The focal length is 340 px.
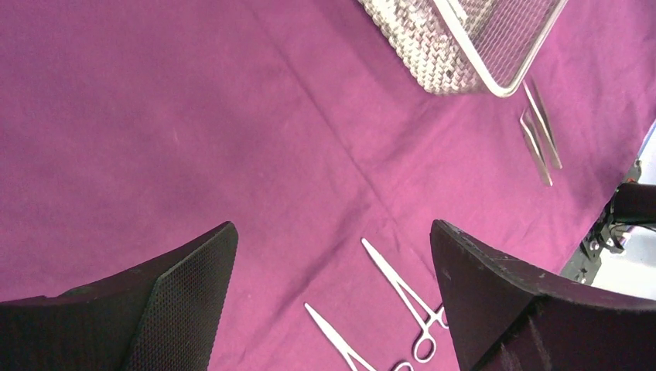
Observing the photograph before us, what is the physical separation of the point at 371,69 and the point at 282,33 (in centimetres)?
7.6

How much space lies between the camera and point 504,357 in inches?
3.33

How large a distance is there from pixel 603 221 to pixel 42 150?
645 millimetres

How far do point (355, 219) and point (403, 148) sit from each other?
0.075 metres

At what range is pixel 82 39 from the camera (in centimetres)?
16.8

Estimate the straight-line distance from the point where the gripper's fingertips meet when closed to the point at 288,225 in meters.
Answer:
0.096

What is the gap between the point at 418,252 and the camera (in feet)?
1.021

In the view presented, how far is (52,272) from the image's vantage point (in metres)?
0.172

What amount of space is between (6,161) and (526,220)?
1.517 feet

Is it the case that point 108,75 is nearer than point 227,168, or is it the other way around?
point 108,75

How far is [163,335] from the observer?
8.5cm

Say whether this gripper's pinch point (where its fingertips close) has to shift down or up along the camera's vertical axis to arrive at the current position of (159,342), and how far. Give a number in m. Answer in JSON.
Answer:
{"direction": "down", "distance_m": 0.020}

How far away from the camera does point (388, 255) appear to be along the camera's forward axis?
29.2 centimetres

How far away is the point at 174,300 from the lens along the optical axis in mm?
90

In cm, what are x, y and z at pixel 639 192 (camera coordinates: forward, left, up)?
(47.3, -43.8, -0.9)

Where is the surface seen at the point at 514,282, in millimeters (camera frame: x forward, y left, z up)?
(80, -44, -23)

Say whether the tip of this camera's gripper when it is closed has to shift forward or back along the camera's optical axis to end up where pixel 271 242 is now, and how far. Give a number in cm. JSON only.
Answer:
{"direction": "forward", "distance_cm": 8.5}

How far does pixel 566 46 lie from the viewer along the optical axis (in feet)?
1.328

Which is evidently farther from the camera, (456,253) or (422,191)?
(422,191)

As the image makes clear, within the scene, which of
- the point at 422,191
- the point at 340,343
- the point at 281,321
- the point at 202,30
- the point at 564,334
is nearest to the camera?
the point at 564,334

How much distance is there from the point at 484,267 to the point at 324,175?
0.545 feet

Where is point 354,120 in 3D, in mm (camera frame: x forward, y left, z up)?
(258, -16, 50)

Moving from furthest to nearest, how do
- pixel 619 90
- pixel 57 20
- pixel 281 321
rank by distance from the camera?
pixel 619 90
pixel 281 321
pixel 57 20

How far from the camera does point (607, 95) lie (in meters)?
0.475

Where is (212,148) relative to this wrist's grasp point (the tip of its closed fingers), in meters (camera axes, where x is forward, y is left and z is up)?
(0.058, 0.075, 0.042)

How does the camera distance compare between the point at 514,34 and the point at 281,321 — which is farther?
the point at 514,34

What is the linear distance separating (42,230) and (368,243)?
0.692ft
